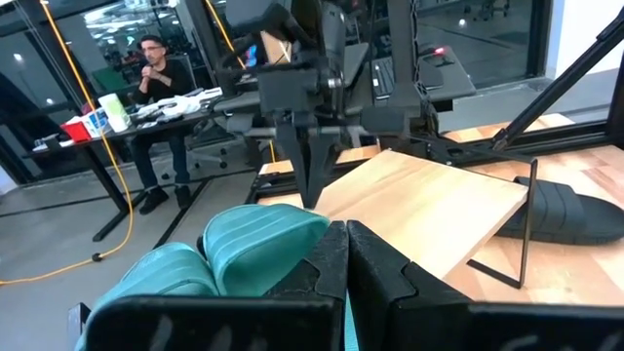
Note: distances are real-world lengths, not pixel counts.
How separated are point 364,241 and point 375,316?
0.022 metres

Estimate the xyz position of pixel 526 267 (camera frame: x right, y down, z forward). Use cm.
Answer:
(28.1, 11.8, 41.5)

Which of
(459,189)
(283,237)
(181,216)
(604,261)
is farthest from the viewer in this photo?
(181,216)

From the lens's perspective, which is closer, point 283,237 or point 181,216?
point 283,237

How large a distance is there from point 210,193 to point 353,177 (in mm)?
2421

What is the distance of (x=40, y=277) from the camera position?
2180 mm

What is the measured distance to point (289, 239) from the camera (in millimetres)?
259

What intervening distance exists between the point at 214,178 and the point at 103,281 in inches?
46.90

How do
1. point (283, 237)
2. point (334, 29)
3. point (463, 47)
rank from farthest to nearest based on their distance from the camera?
1. point (463, 47)
2. point (334, 29)
3. point (283, 237)

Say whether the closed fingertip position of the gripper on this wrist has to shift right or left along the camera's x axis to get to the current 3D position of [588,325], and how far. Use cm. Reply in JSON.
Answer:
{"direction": "right", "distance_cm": 2.0}

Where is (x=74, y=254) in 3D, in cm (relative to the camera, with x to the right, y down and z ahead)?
(-179.4, 57.0, 233.0)

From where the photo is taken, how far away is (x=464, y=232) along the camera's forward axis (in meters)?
0.296

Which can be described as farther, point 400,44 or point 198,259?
point 400,44

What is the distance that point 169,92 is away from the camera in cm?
239.1

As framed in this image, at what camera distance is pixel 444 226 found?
30.7 centimetres

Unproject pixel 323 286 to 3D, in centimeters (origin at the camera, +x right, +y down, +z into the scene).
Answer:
(0.2, 2.1, 6.2)

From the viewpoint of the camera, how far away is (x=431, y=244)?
290 mm

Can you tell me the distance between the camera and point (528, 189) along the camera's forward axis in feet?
1.087

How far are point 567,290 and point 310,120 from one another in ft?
1.212

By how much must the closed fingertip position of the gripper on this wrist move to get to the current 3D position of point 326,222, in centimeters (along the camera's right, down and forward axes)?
(-0.1, 1.8, 15.7)

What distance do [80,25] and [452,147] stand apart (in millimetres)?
3967

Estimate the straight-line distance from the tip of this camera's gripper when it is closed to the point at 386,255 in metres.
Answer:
0.034

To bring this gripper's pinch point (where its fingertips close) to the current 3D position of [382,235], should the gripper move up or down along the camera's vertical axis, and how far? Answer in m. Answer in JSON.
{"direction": "down", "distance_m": 0.038}

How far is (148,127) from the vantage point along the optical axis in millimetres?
1928

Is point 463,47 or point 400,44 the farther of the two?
point 463,47

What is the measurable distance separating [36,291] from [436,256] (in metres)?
2.716

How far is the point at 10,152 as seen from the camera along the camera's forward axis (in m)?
3.916
